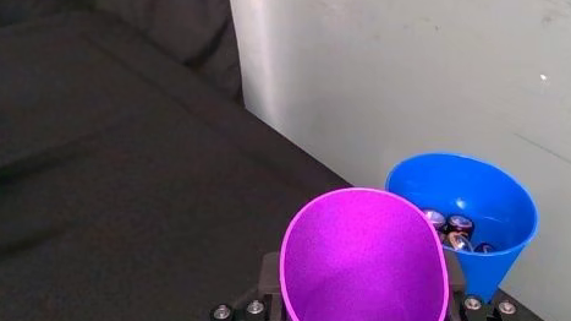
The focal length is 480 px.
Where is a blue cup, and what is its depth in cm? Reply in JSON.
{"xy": [451, 184], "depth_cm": 23.7}
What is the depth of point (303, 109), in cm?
100.2
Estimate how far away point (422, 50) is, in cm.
69.6
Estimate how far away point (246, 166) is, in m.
0.48
